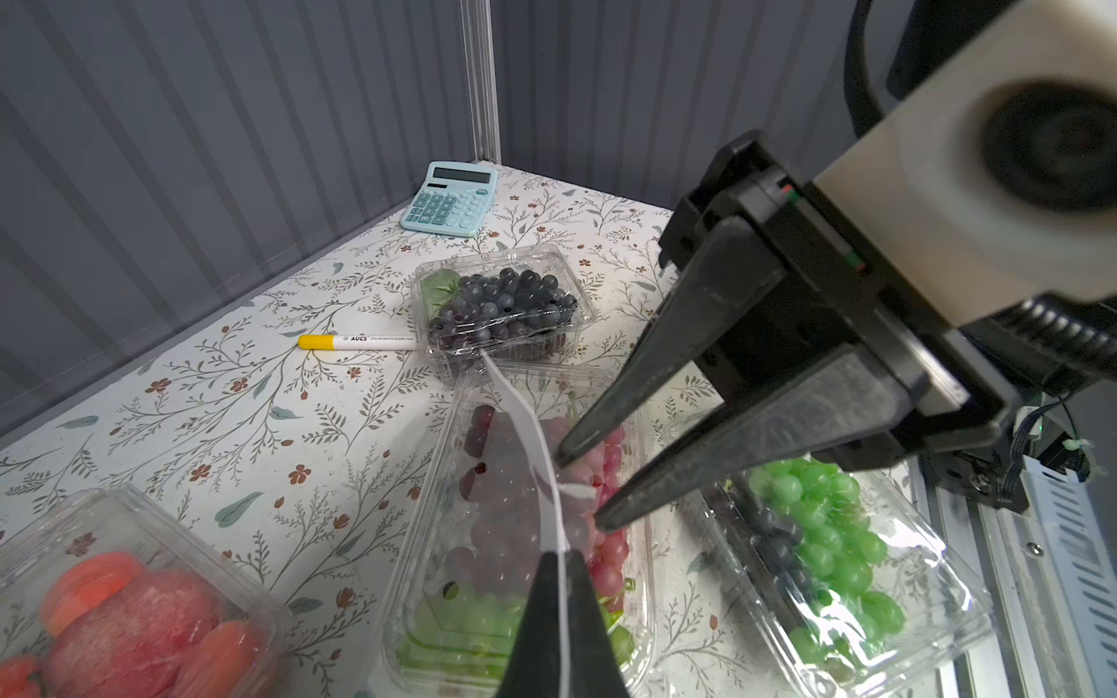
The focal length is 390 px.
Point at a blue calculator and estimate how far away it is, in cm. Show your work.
Position in the image: (451, 202)
Edges: (417, 193), (491, 203)
Apparent size = sqrt((491 - 417)^2 + (203 - 193)^2) = 75 px
Physical size ≈ 12.2 cm
Distance = focal length * physical size / apparent size = 390 * 12.2 / 75 = 63.4 cm
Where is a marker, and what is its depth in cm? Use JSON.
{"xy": [331, 342], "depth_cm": 41.8}
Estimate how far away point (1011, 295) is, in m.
0.076
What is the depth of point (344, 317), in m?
0.461
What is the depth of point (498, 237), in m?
0.593
